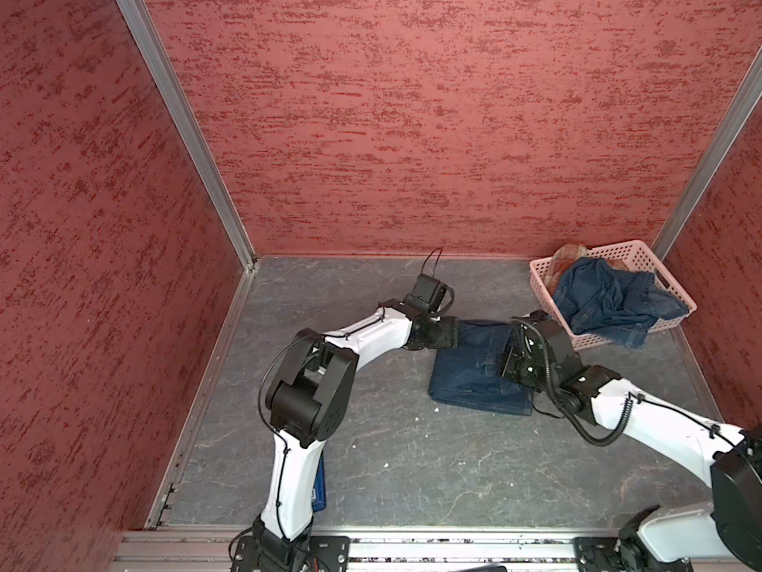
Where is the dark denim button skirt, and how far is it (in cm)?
(467, 372), 90.9 cm
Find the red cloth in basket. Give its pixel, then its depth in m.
(567, 252), 1.110 m
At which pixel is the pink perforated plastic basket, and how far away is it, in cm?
(633, 256), 121.1 cm
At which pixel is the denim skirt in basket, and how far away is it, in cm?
(595, 296), 104.0 cm
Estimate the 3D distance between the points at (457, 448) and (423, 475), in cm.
8.9
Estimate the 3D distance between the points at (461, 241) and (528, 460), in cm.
62.4
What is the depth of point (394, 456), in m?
0.87
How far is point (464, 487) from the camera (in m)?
0.84
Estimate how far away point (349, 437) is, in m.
0.90
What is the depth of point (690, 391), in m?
0.98
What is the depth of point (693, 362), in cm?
109.0
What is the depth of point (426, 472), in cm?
85.6
